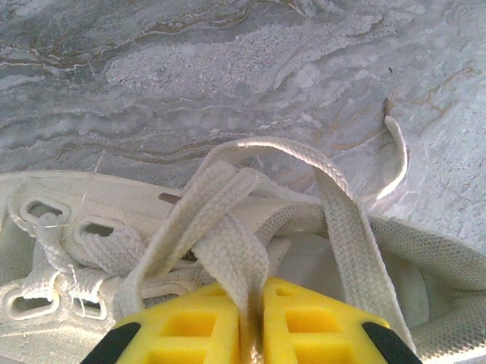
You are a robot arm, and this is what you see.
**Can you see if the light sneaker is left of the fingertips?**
yes

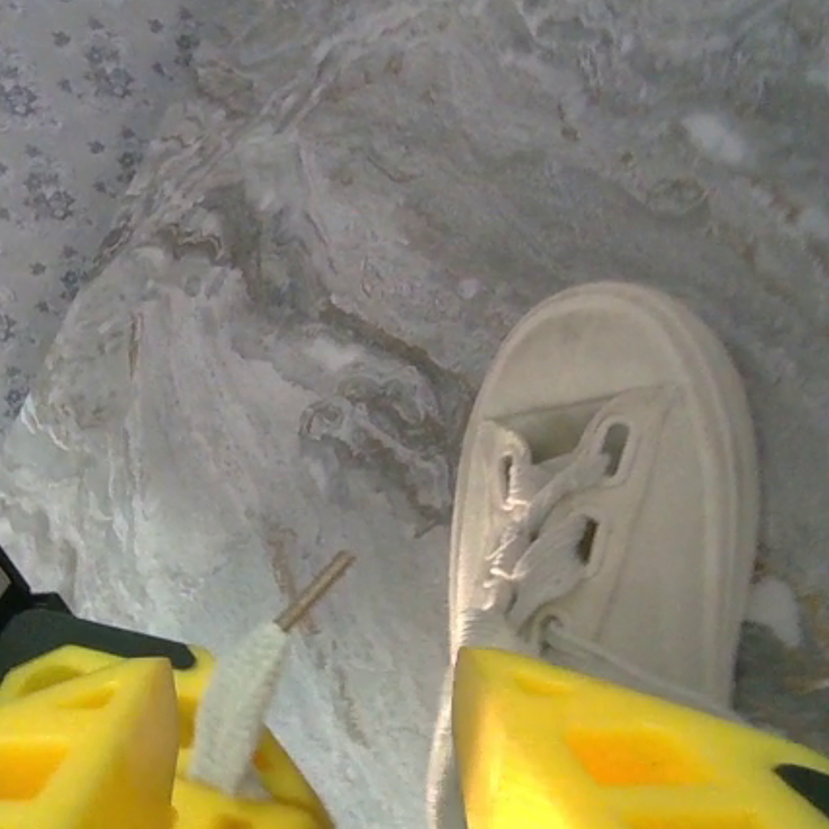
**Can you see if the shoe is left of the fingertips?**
no

